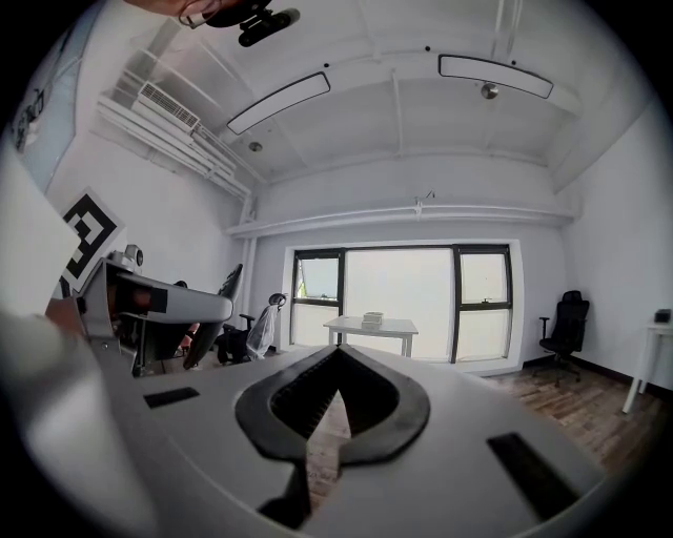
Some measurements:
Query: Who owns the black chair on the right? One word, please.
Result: Unknown
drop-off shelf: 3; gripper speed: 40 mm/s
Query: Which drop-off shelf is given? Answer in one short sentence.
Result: The drop-off shelf is 3.
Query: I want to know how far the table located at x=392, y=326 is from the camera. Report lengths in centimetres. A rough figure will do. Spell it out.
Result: One hundred fifty centimetres.
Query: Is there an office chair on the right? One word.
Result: Yes
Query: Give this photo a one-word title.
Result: Workspace
